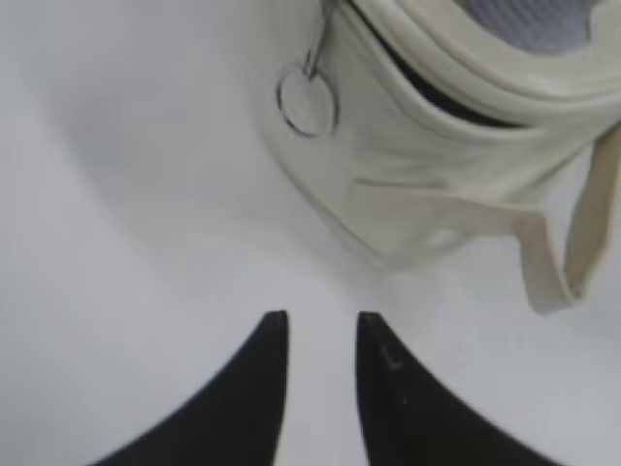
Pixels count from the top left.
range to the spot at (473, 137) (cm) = 16
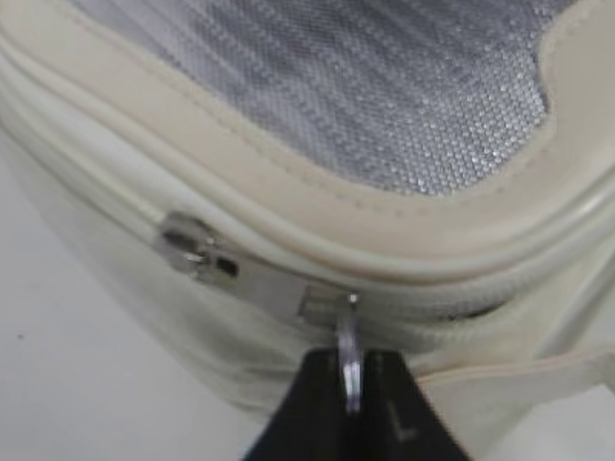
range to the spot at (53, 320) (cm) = 29
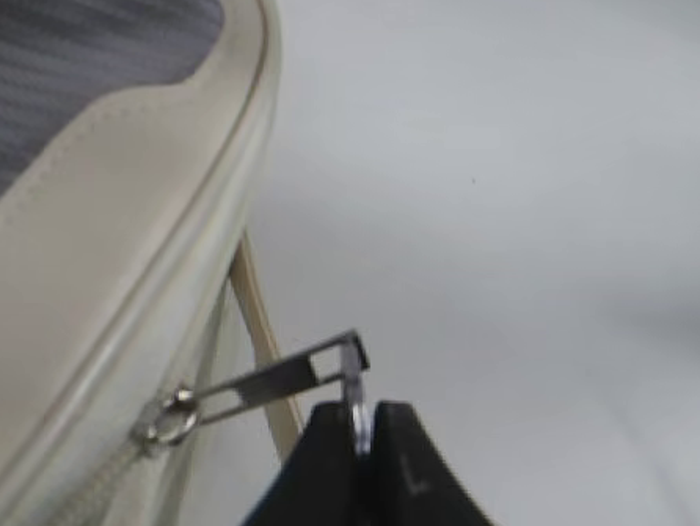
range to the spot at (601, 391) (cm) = 29
